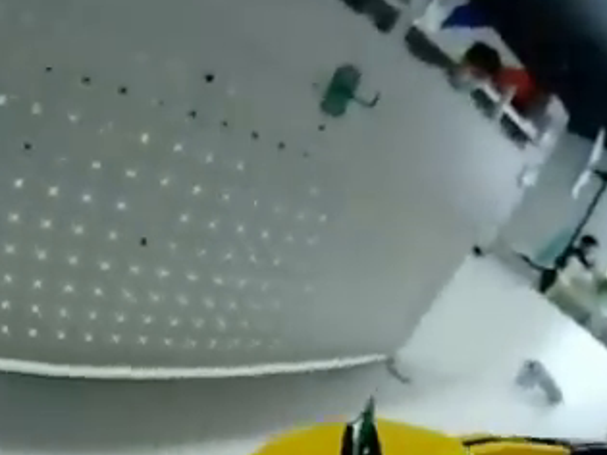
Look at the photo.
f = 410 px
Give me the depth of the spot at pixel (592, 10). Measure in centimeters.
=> About 234.8cm.
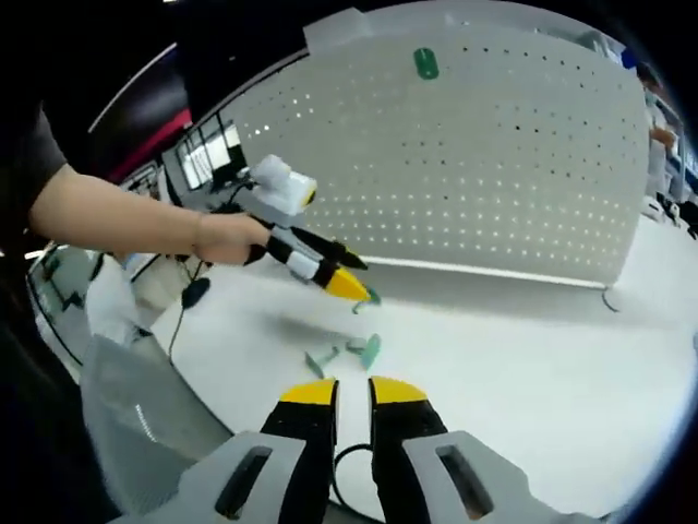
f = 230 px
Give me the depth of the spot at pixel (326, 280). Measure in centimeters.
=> About 26.9cm.
